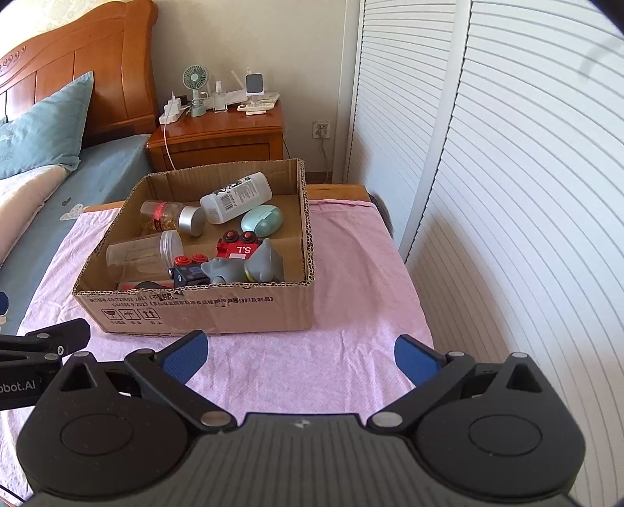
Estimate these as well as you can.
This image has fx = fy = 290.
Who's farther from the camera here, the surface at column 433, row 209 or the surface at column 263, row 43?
Looks like the surface at column 263, row 43.

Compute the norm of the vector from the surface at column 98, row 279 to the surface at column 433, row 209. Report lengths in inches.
Somewhere around 24.3 in.

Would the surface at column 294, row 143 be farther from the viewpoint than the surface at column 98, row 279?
yes

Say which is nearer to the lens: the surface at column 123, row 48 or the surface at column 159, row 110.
The surface at column 123, row 48 is closer to the camera.

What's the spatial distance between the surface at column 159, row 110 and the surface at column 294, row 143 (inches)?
roughly 25.5 in

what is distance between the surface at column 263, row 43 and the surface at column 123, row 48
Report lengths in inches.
Looks like 22.6 in.

